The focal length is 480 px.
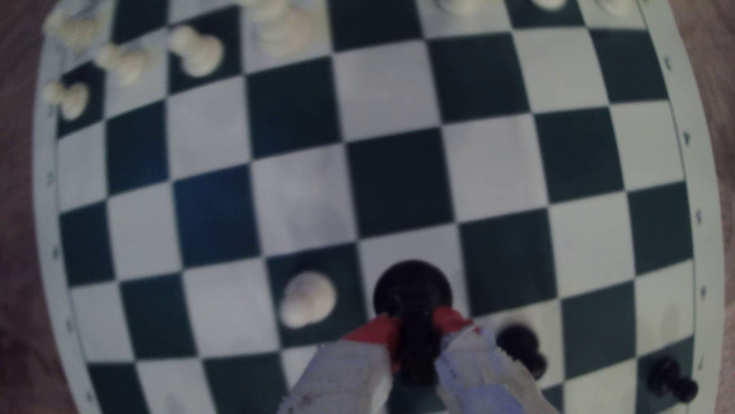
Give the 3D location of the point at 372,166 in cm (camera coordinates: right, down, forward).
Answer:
(-0.5, -1.9, 17.6)

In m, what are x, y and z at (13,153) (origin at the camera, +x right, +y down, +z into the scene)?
(-0.214, -0.036, 0.180)

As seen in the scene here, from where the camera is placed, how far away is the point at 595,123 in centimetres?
17.5

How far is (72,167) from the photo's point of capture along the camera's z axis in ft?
0.586

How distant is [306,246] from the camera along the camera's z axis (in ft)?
0.578

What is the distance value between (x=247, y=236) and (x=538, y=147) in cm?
11.8

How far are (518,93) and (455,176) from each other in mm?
43

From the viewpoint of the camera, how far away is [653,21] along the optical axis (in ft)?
0.575

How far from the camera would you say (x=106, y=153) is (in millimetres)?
178

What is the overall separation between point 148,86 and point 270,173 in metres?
0.074

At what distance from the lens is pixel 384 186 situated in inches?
6.93

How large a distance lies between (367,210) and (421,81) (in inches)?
2.12

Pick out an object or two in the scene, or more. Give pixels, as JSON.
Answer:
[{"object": "black pawn", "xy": [520, 350]}]

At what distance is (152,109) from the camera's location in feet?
0.585

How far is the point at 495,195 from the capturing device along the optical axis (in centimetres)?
17.5
